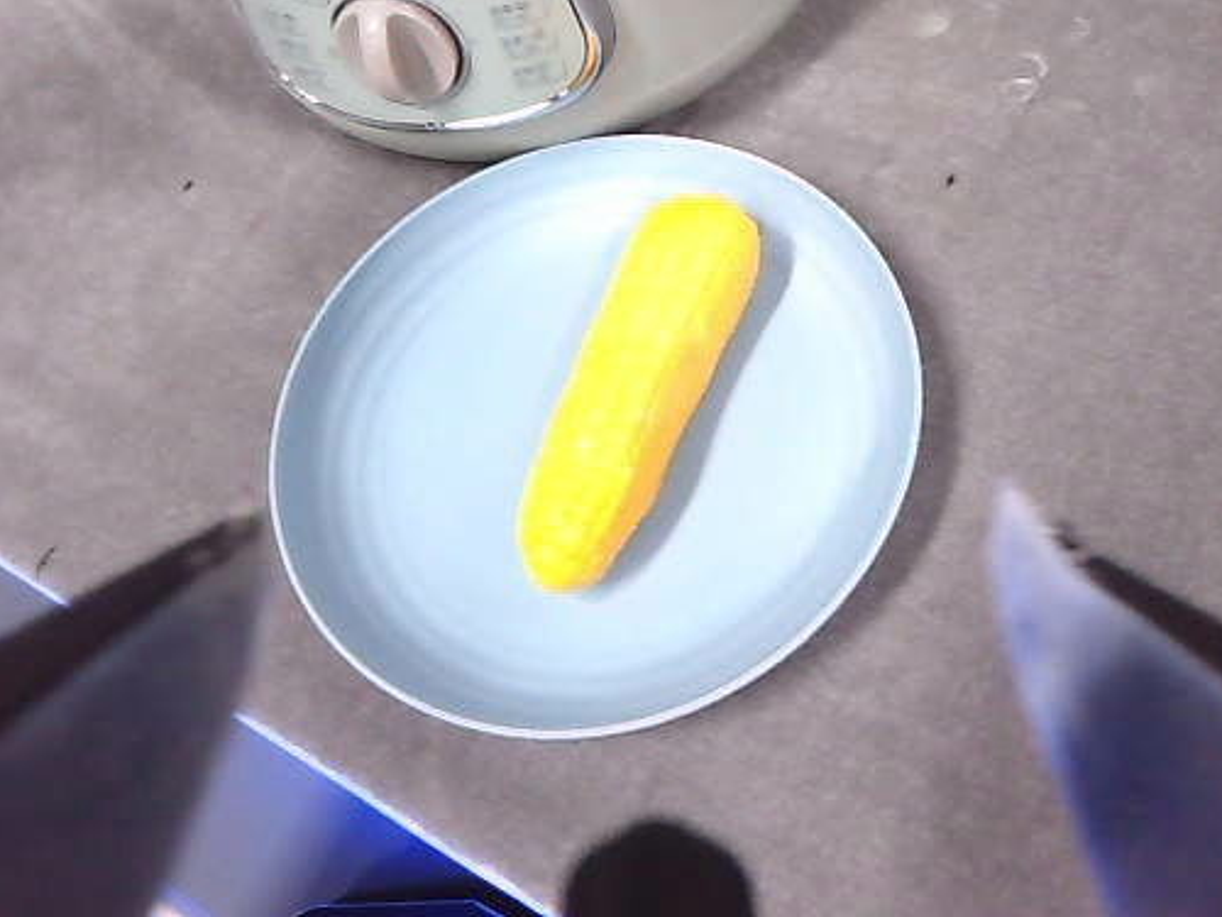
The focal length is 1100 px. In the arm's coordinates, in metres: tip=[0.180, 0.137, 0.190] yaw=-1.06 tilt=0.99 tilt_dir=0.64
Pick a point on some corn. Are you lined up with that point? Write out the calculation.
Corn: pixel (641, 385)
Spot straight below the gripper: (760, 833)
Offset right in the picture ≈ -0.025 m
Offset up in the picture ≈ 0.111 m
Picture right, in the arm's axes = (cos(yaw), sin(yaw)) = (cos(-1.06), sin(-1.06)) = (0.489, -0.872)
Picture up, in the arm's axes = (-sin(yaw), cos(yaw)) = (0.872, 0.489)
Move = offset right · picture right + offset up · picture up = -0.025 · (0.489, -0.872) + 0.111 · (0.872, 0.489) = (0.085, 0.076) m
Goal = tip + move = (0.180, 0.137) + (0.085, 0.076) = (0.265, 0.213) m
Distance to move = √(0.085² + 0.076²) = 0.114 m
Lined up (within 0.02 m)? 0.114 ≥ 0.02, so no
